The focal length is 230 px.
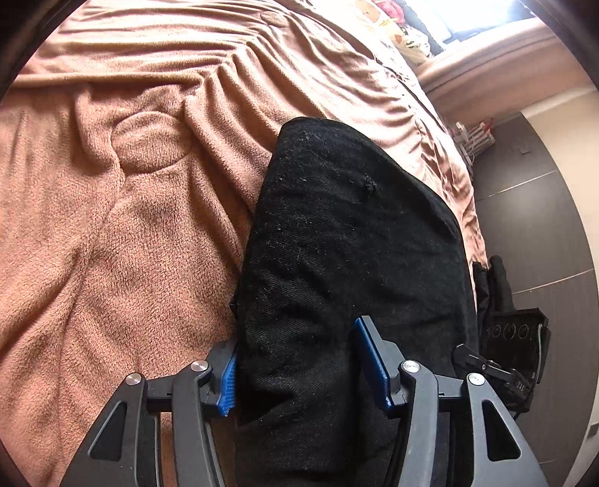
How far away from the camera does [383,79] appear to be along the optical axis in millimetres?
394

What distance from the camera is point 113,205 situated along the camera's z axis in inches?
3.57

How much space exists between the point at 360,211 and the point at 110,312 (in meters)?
0.141

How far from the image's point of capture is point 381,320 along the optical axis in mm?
126

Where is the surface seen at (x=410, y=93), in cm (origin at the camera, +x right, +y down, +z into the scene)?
(34.2, -47.6, 56.3)

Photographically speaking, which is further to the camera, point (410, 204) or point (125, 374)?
point (410, 204)

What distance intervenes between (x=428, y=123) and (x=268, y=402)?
2.344ft

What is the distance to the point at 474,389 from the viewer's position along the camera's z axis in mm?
52

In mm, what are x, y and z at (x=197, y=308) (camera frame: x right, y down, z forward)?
(-49, 30, 101)

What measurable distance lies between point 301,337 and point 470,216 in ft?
2.118

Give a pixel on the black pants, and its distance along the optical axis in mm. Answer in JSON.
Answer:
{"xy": [350, 238], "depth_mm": 127}

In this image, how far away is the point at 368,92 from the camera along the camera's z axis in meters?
0.338

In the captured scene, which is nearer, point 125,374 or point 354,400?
point 125,374

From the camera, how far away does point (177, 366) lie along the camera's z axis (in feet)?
0.279

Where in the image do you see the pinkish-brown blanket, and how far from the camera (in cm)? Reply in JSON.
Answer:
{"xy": [111, 231], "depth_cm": 8.5}

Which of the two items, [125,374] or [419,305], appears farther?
[419,305]

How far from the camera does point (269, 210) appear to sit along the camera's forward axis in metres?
0.109

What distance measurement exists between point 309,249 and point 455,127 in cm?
162.1

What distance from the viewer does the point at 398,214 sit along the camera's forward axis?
153mm
